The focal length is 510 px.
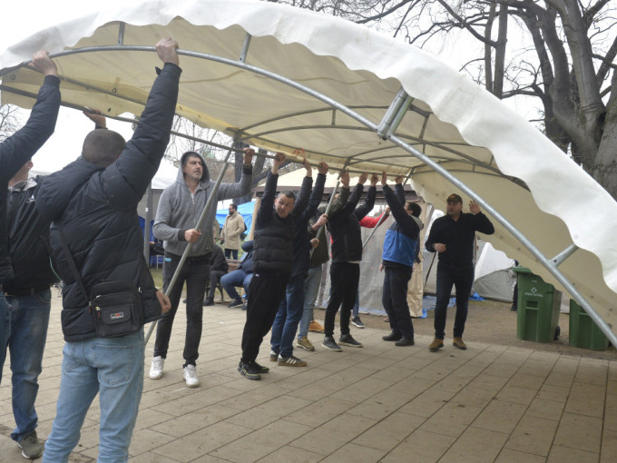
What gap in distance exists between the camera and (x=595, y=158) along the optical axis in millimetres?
6297

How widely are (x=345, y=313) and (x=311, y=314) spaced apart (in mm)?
508

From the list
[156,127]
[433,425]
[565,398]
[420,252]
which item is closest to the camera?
[156,127]

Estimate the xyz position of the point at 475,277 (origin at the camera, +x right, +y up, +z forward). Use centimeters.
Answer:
(436, -119, 1307)

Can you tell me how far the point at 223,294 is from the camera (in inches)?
433

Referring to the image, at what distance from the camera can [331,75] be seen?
368 cm

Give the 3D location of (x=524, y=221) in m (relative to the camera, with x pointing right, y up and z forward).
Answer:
(2.29, 0.10, 5.29)

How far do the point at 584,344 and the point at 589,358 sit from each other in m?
0.61

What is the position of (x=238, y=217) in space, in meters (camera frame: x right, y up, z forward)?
(-2.04, 0.41, 14.79)

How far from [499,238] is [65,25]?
553 cm

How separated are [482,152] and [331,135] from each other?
1.64 meters

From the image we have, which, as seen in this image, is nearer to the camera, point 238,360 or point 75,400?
point 75,400

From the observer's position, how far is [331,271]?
686 centimetres

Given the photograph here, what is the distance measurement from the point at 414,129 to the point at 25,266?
11.4 feet

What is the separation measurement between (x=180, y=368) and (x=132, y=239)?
3.51m

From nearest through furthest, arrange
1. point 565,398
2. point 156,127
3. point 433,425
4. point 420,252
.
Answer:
point 156,127 → point 433,425 → point 565,398 → point 420,252

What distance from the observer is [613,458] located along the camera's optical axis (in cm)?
356

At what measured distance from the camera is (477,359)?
6577 mm

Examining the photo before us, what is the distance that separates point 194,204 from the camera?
16.4ft

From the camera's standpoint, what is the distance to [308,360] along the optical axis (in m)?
6.09

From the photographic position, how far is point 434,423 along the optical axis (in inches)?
164

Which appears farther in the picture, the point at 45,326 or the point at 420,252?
the point at 420,252

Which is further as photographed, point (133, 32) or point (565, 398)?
point (565, 398)
